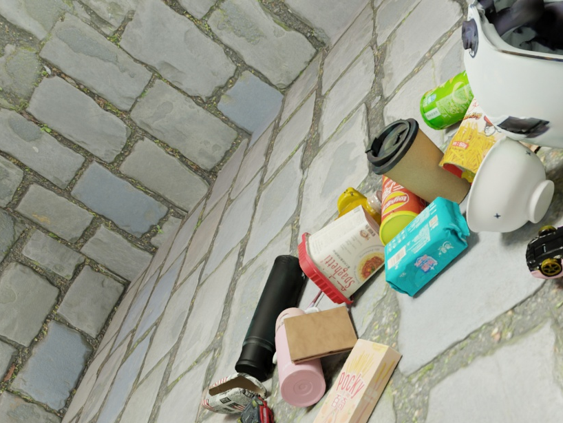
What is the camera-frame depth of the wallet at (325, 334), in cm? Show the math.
Opposite edges: (287, 342), (354, 325)
Physical size across the line of sight ≈ 10.3 cm
Apparent size = √((354 − 287)² + (342 − 325)²) = 69 px
Focal length ≈ 630 px
Depth = focal length × physical size ÷ apparent size = 630 × 10.3 ÷ 69 = 94.0 cm
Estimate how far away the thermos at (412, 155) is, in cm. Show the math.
Opposite edges: (390, 123), (459, 203)
Physical size across the line of sight ≈ 15.0 cm
Apparent size = √((459 − 390)² + (203 − 123)²) = 106 px
Depth = focal length × physical size ÷ apparent size = 630 × 15.0 ÷ 106 = 89.2 cm
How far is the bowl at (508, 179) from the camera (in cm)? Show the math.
Opposite edges: (508, 137), (508, 232)
Physical size across the line of sight ≈ 10.8 cm
Apparent size = 232 − 137 = 95 px
Depth = focal length × physical size ÷ apparent size = 630 × 10.8 ÷ 95 = 71.6 cm
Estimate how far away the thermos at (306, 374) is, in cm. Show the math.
Opposite edges: (291, 307), (305, 407)
Physical size across the line of sight ≈ 15.6 cm
Apparent size = √((305 − 291)² + (407 − 307)²) = 101 px
Depth = focal length × physical size ÷ apparent size = 630 × 15.6 ÷ 101 = 97.3 cm
